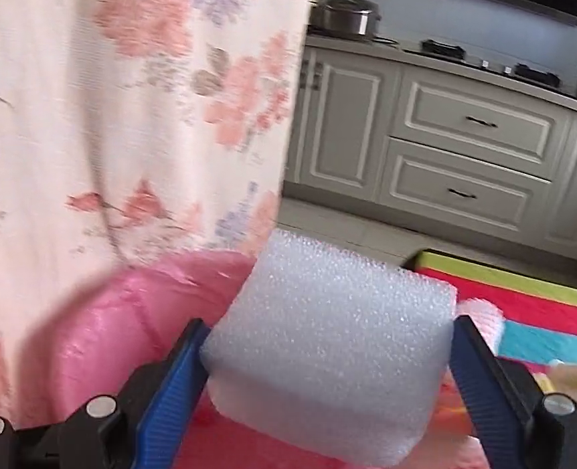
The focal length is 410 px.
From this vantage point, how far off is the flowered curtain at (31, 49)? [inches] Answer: It's 8.1 in away.
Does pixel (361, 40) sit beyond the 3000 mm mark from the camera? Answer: no
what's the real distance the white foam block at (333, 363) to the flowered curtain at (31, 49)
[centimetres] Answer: roughly 25.3 cm
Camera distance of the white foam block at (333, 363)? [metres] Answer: Roughly 0.105 m.
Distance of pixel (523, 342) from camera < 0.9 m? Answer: yes
